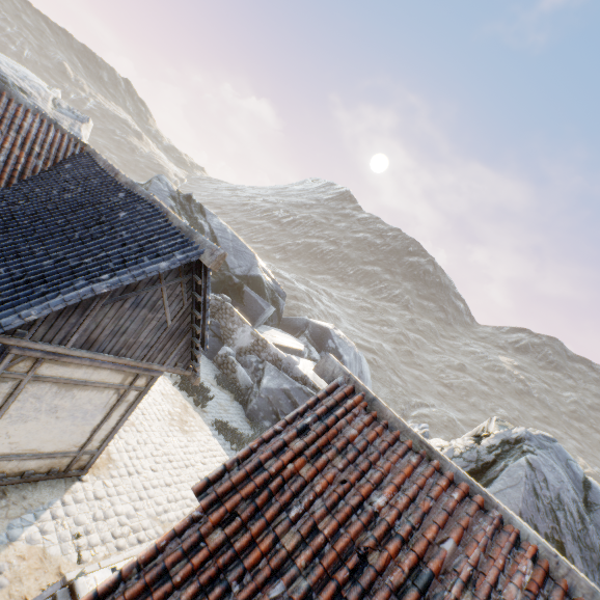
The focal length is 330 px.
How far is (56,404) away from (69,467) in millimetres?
2010

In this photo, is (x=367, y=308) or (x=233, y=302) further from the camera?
(x=367, y=308)

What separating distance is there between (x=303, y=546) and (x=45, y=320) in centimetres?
514

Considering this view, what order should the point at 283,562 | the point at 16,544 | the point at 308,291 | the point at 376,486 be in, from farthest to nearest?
the point at 308,291
the point at 16,544
the point at 376,486
the point at 283,562

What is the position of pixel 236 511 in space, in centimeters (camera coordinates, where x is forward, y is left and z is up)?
(371, 70, -232)

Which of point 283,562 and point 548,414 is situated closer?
point 283,562

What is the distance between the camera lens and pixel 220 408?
15.2m

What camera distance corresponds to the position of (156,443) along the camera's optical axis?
10.4 m

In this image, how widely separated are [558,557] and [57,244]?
862cm

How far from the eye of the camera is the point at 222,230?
87.0 feet

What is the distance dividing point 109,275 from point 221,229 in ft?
71.5

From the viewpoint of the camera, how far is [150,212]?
729 cm

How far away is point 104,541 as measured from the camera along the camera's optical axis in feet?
22.5

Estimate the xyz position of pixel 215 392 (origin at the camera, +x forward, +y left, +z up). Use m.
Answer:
(16.27, 4.09, -4.50)

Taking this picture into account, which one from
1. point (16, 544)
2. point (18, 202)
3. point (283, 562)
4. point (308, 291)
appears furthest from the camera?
point (308, 291)

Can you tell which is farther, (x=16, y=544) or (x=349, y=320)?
(x=349, y=320)

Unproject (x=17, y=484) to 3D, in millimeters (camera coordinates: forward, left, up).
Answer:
(6713, 5586, -3640)

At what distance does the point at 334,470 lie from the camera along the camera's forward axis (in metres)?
4.08

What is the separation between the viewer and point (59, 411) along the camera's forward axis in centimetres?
655

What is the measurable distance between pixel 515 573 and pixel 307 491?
2.22 m

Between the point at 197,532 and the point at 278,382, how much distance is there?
13651mm

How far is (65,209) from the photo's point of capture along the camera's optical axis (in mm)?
7348

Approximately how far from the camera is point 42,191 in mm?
7975
